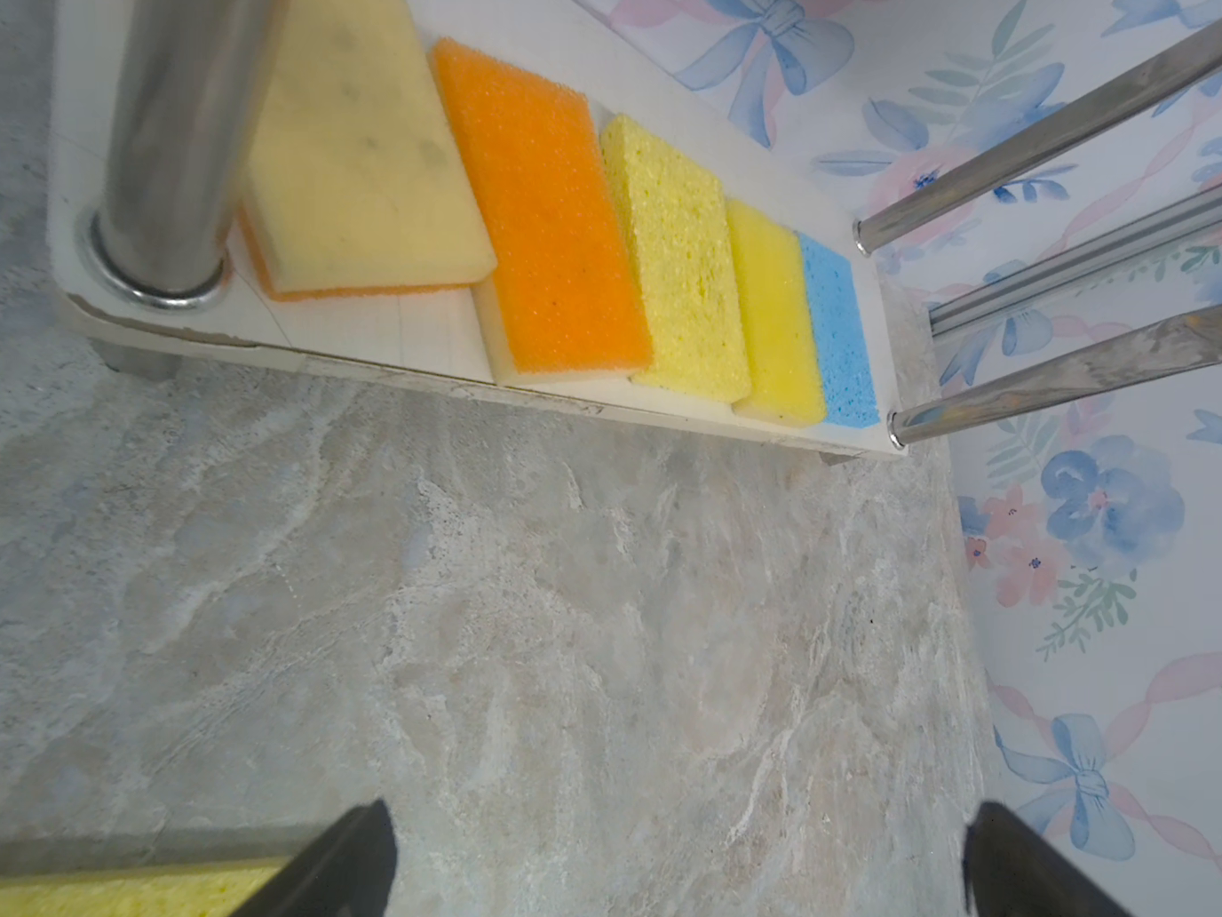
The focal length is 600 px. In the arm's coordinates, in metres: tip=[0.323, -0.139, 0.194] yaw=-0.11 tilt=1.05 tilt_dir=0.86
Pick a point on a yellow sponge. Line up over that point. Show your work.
Yellow sponge: pixel (665, 193)
Spot straight below the gripper: (317, 770)
Offset right in the image ≈ 0.090 m
Offset up in the image ≈ 0.247 m
Image right, in the arm's axes = (cos(yaw), sin(yaw)) = (cos(-0.11), sin(-0.11)) = (0.994, -0.110)
Image up, in the arm's axes = (-sin(yaw), cos(yaw)) = (0.110, 0.994)
Move = offset right · image right + offset up · image up = 0.090 · (0.994, -0.110) + 0.247 · (0.110, 0.994) = (0.117, 0.236) m
New position = tip + move = (0.323, -0.139) + (0.117, 0.236) = (0.440, 0.097) m
Length of the move = √(0.117² + 0.236²) = 0.263 m
Lined up already (within 0.02 m)? 0.263 ≥ 0.02, so no
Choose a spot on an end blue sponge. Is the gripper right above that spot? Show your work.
End blue sponge: pixel (837, 326)
Spot straight below the gripper: (317, 770)
Offset right in the image ≈ 0.257 m
Offset up in the image ≈ 0.254 m
Image right, in the arm's axes = (cos(yaw), sin(yaw)) = (cos(-0.11), sin(-0.11)) = (0.994, -0.110)
Image up, in the arm's axes = (-sin(yaw), cos(yaw)) = (0.110, 0.994)
Move = offset right · image right + offset up · image up = 0.257 · (0.994, -0.110) + 0.254 · (0.110, 0.994) = (0.283, 0.224) m
New position = tip + move = (0.323, -0.139) + (0.283, 0.224) = (0.606, 0.085) m
Length of the move = √(0.283² + 0.224²) = 0.361 m
Lined up (within 0.02 m)? 0.361 ≥ 0.02, so no
